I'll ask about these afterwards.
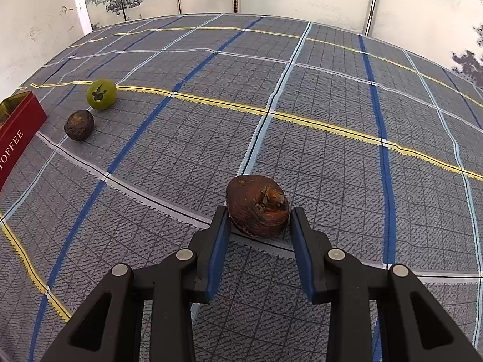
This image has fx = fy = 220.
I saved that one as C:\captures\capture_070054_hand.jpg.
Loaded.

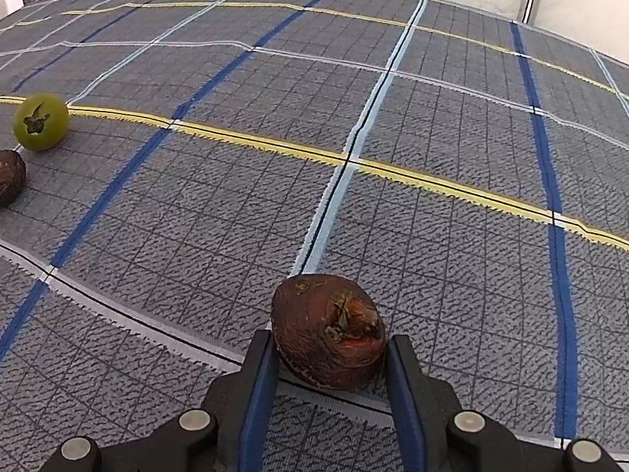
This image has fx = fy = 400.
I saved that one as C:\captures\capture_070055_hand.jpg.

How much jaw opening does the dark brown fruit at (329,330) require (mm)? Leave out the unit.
33

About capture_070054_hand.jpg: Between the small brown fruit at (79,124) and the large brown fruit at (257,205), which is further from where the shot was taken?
small brown fruit

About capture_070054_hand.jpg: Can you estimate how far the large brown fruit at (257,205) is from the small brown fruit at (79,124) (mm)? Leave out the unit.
193

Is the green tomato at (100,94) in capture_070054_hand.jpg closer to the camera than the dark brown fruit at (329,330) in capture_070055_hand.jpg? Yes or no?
no

